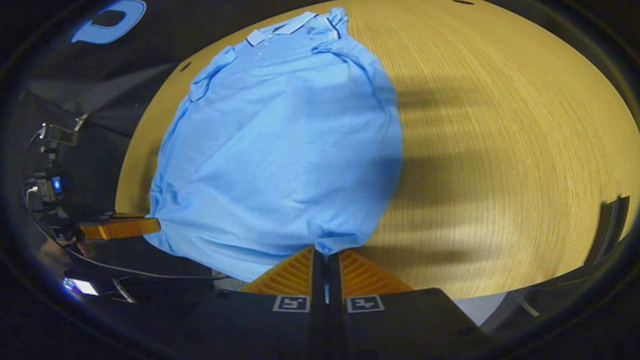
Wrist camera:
[INFO] distance between the point at (x=493, y=150) and the point at (x=419, y=85) (cm): 11
[INFO] the point at (x=293, y=194) range from camera (cm): 18
[INFO] nearest pick (the point at (x=244, y=118), the point at (x=394, y=158)): point at (x=394, y=158)
[INFO] the point at (x=233, y=38)-the point at (x=419, y=85) closer to camera: point at (x=419, y=85)
[INFO] camera depth of the point at (x=493, y=150) (cm): 13
[INFO] the point at (x=361, y=194) depth from viewpoint (cm): 17
